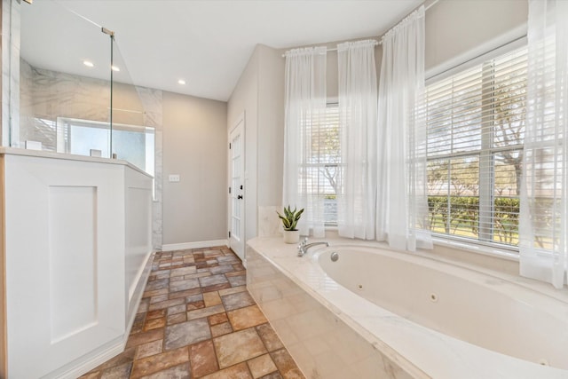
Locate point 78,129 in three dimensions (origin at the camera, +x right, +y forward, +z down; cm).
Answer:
(-146, 148, -43)

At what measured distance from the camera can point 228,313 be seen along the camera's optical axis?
1571 millimetres

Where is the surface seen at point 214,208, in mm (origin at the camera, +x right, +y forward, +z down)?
(-1175, 3514, 314)

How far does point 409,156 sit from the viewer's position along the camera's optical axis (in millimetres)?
1647

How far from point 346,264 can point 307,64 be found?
1974mm

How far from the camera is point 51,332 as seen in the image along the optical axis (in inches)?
35.7

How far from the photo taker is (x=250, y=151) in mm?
2428

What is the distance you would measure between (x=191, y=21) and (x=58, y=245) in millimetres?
2040

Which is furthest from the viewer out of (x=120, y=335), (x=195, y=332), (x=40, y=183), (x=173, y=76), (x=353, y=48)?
(x=173, y=76)

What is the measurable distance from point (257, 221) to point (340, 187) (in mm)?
933

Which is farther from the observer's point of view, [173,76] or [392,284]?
[173,76]

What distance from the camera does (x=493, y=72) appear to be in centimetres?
136

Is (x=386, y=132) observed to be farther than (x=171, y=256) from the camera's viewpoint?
No

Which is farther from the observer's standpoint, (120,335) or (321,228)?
(321,228)

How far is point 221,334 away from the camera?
1338mm

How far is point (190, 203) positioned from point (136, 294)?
1948mm

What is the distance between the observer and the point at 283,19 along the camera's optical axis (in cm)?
185

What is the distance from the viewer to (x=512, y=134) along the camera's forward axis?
4.12 ft

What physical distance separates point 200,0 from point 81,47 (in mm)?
1051

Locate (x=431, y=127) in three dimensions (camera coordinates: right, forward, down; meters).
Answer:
(1.18, 1.66, -0.50)

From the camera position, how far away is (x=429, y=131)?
1677 mm

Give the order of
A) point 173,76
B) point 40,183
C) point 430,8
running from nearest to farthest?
point 40,183, point 430,8, point 173,76

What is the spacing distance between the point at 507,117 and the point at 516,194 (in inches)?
18.6
